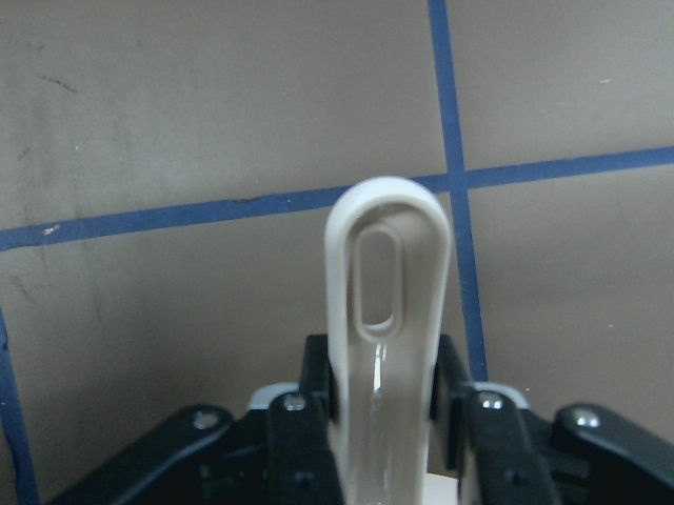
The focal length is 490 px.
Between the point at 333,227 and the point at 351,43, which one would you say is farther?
the point at 351,43

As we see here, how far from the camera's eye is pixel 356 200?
0.127m

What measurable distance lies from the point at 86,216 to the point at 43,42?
8.5 centimetres

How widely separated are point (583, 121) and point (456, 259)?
103 mm

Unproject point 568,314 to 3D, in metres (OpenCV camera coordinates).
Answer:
(0.123, 0.034, 0.265)

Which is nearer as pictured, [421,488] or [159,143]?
[421,488]

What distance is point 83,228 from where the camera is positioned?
0.231 metres

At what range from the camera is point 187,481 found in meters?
0.094

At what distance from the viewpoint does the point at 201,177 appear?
238 millimetres

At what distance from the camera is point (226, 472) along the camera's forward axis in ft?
0.333

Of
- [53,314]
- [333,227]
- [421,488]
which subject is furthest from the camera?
[53,314]

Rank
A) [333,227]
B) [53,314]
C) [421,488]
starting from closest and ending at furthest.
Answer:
[333,227] → [421,488] → [53,314]

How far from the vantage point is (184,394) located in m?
0.239

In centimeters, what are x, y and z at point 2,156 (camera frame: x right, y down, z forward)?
(-15.8, -4.5, 22.7)

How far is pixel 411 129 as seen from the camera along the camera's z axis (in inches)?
9.89

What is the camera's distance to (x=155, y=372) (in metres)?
0.237

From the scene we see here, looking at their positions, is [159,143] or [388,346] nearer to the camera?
[388,346]

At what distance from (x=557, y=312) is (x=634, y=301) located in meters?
0.046

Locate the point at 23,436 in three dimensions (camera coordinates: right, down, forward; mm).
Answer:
(-151, 88, 230)

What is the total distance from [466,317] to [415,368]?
0.389ft

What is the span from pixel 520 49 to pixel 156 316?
233 millimetres

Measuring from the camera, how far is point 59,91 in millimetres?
230

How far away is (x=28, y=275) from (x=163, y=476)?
0.606 ft
